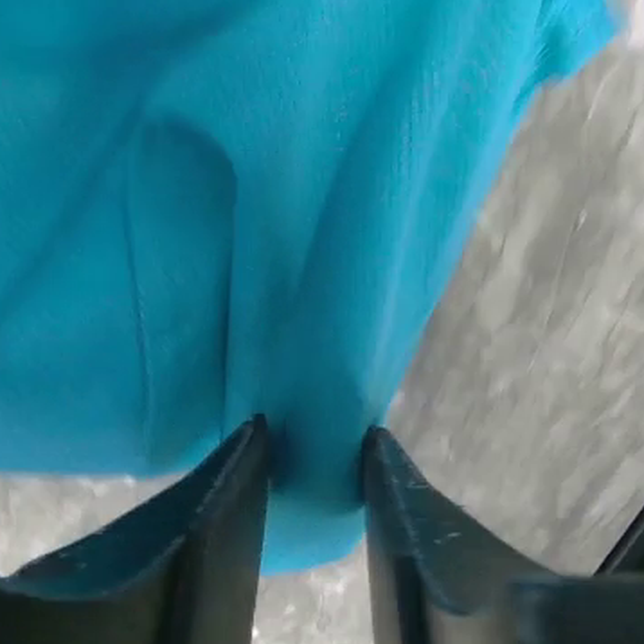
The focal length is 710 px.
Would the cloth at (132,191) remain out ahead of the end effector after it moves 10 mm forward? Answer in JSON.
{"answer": true}

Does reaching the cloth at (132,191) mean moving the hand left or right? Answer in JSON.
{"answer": "left"}

